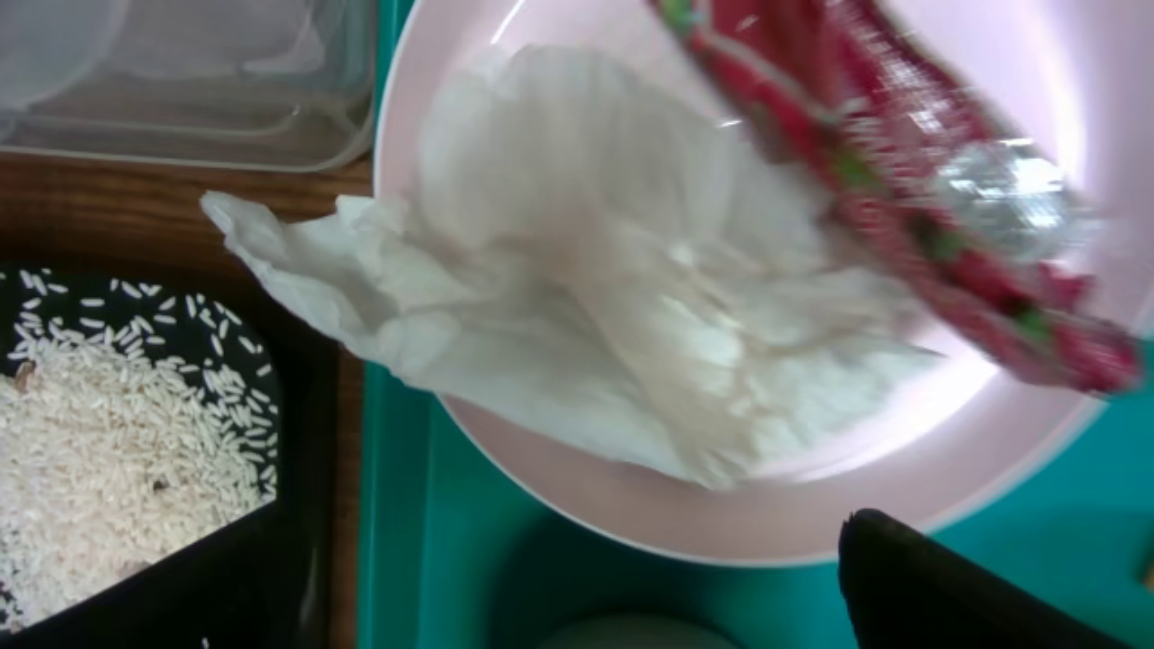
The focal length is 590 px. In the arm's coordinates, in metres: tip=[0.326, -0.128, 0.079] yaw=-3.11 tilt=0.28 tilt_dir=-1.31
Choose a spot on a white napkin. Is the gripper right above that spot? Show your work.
White napkin: at (599, 287)
Going straight down, the gripper lands at: (585, 447)
Offset right in the image ≈ 0.002 m
Offset up in the image ≈ 0.033 m
Image right, in the arm's axes = (cos(yaw), sin(yaw)) = (cos(-3.11), sin(-3.11)) = (-1.000, -0.032)
Image up, in the arm's axes = (-sin(yaw), cos(yaw)) = (0.032, -1.000)
Move = offset right * image right + offset up * image up = 0.002 * (-1.000, -0.032) + 0.033 * (0.032, -1.000) = (-0.001, -0.033) m
Goal = tip + move = (0.326, -0.128) + (-0.001, -0.033) = (0.325, -0.161) m
Length of the move = sqrt((-0.001)^2 + (-0.033)^2) = 0.033 m
Lined up (within 0.02 m)? 0.033 >= 0.02, so no
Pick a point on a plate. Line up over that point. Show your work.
Plate: at (967, 431)
Going straight down, the gripper lands at: (585, 447)
Offset right in the image ≈ 0.100 m
Offset up in the image ≈ -0.005 m, after correcting for the viewing angle (in raw pixels, the point is above the landing spot)
Image right, in the arm's axes = (cos(yaw), sin(yaw)) = (cos(-3.11), sin(-3.11)) = (-1.000, -0.032)
Image up, in the arm's axes = (-sin(yaw), cos(yaw)) = (0.032, -1.000)
Move = offset right * image right + offset up * image up = 0.100 * (-1.000, -0.032) + (-0.005) * (0.032, -1.000) = (-0.100, 0.002) m
Goal = tip + move = (0.326, -0.128) + (-0.100, 0.002) = (0.226, -0.126) m
Length of the move = sqrt((-0.100)^2 + 0.002^2) = 0.100 m
Already lined up (within 0.02 m)? 0.100 >= 0.02, so no
